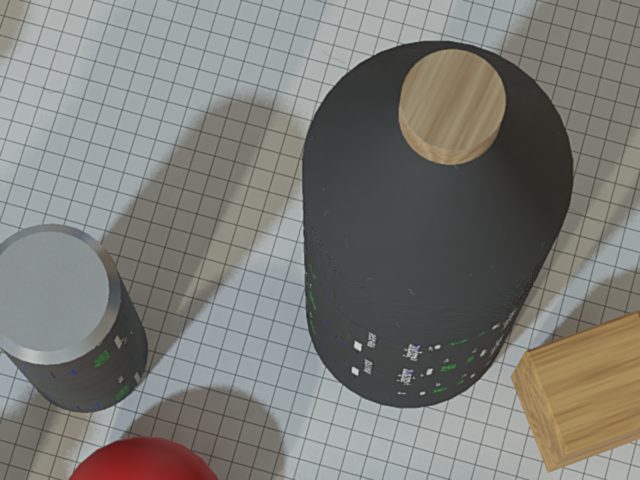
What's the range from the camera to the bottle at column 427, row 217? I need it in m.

0.628 metres.

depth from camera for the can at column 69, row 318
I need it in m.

I'd say 0.757 metres.

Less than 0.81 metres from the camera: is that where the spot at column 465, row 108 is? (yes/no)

Yes.

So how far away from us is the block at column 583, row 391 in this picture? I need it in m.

The camera is 0.818 metres from the block at column 583, row 391.

